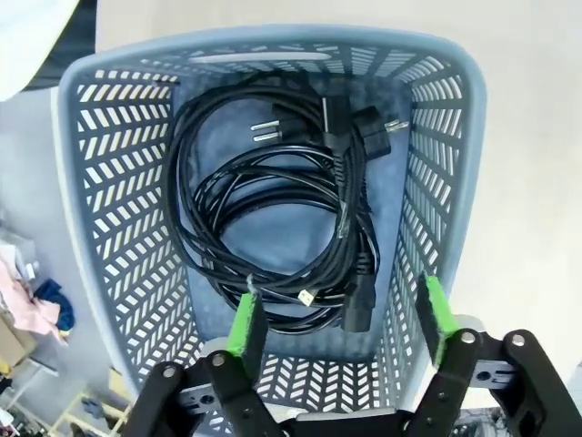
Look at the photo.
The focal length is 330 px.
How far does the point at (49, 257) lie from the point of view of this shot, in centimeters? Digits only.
161.9
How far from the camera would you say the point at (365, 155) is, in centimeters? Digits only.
21.6
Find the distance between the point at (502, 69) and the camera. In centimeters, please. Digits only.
20.6
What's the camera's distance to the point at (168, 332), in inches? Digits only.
11.6
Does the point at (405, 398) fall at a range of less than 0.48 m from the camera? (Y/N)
Y
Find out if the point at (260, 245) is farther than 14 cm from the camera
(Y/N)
Y
